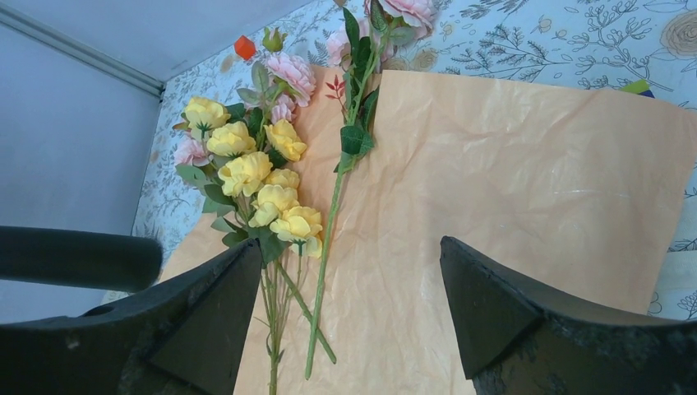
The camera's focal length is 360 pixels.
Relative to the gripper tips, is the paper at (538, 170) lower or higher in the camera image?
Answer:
higher
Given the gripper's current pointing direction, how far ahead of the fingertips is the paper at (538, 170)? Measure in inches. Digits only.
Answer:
4.3
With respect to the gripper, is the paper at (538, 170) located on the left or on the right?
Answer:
right
